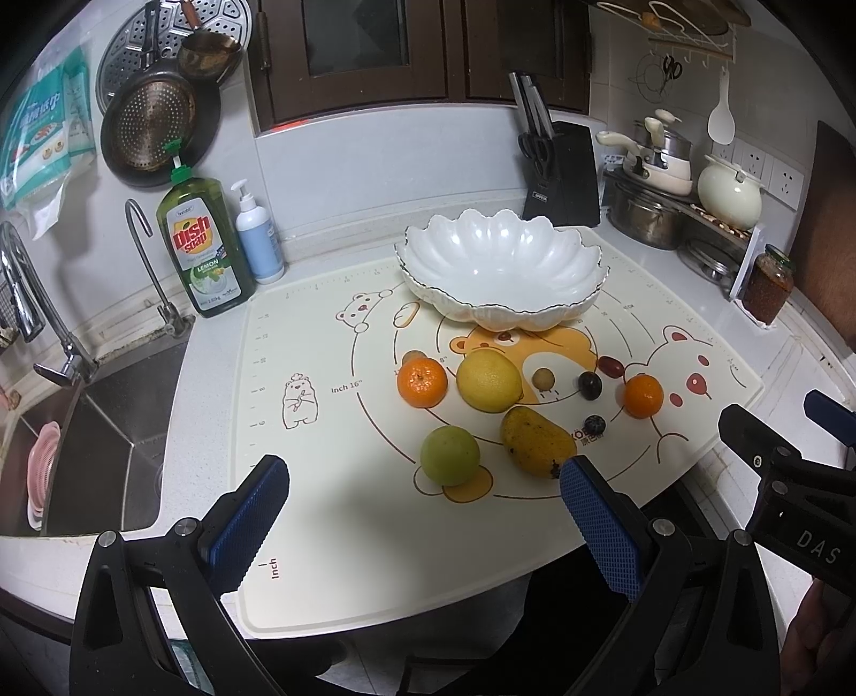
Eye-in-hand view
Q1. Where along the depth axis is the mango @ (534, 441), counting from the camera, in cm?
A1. About 24.6 centimetres.

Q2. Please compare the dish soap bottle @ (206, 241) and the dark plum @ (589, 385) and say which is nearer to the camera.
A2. The dark plum.

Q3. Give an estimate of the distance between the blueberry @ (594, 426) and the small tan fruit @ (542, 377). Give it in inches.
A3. About 2.8 inches.

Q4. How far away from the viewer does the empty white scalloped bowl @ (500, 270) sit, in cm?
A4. About 48.7 centimetres.

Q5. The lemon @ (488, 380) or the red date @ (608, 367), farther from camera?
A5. The red date.

